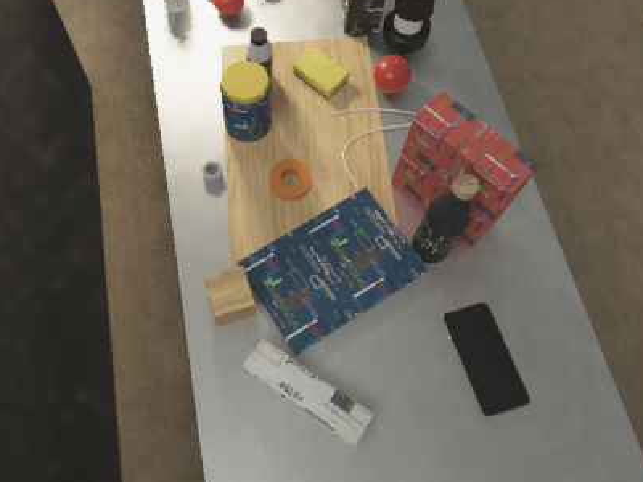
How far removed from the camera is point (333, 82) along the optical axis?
1167 mm

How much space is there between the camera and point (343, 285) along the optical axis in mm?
1054

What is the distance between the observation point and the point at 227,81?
1025 mm

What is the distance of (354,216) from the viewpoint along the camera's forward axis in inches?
43.14

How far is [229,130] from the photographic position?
112.7 cm

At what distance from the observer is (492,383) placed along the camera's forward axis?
102.2 cm

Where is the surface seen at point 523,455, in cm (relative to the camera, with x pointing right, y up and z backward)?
(27.6, -29.5, -99.8)

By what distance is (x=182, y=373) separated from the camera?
5.719 feet

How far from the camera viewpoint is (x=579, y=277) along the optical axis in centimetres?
191.0

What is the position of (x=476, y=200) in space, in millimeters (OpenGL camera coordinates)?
(217, 61, -974)

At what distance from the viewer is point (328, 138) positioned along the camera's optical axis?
1156 mm
